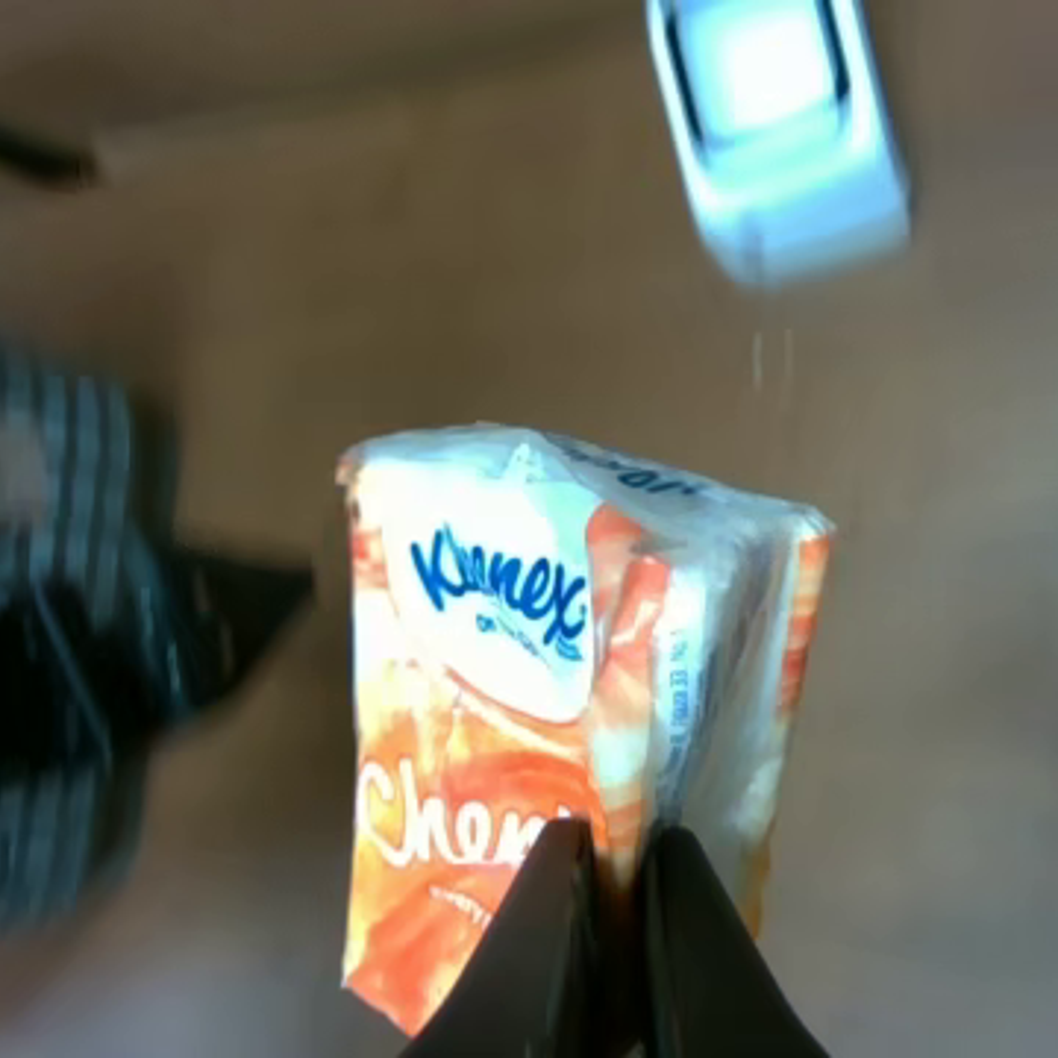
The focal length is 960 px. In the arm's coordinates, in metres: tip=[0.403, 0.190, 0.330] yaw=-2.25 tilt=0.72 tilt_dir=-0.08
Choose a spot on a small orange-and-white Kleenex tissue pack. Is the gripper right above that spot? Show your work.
Small orange-and-white Kleenex tissue pack: pixel (577, 706)
Spot straight below the gripper: (1003, 717)
Offset right in the image ≈ -0.001 m
Offset up in the image ≈ 0.017 m
Image right, in the arm's axes = (cos(yaw), sin(yaw)) = (cos(-2.25), sin(-2.25)) = (-0.628, -0.778)
Image up, in the arm's axes = (-sin(yaw), cos(yaw)) = (0.778, -0.628)
Move = offset right × image right + offset up × image up = -0.001 × (-0.628, -0.778) + 0.017 × (0.778, -0.628) = (0.014, -0.010) m
Target = tip + move = (0.403, 0.190) + (0.014, -0.010) = (0.417, 0.180) m
Distance to move = √(0.014² + (-0.010)²) = 0.017 m
Lined up (within 0.02 m)? 0.017 < 0.02, so yes
